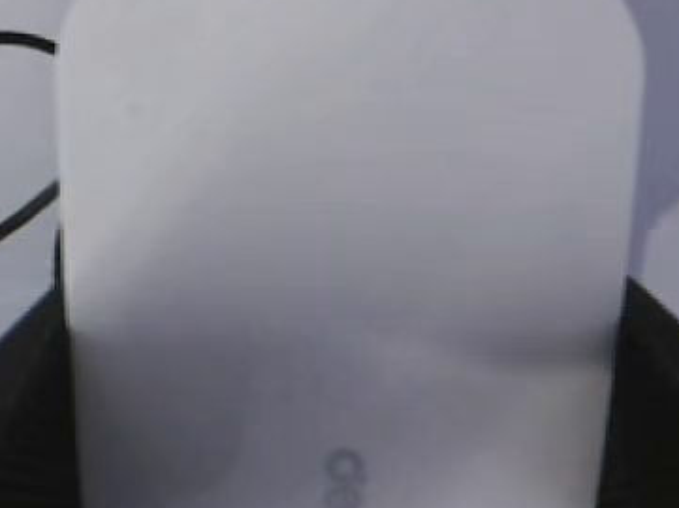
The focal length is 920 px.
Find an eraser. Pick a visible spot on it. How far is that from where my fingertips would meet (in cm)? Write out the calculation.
Where the fingertips would meet: at (341, 328), depth ≈ 12.1 cm
Eraser: at (347, 149), depth ≈ 9.5 cm
Ahead = object depth - fingertip depth = 9.5 - 12.1 = -2.6 cm
Right of the fingertips ≈ 0.1 cm
Down from the fingertips ≈ -2.4 cm
Distance = √(ahead² + right² + down²) = √((-2.6)² + 0.1² + (-2.4)²) = 3.5 cm
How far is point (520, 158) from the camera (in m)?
0.096
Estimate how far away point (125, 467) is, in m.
0.103
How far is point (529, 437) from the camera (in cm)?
10.4
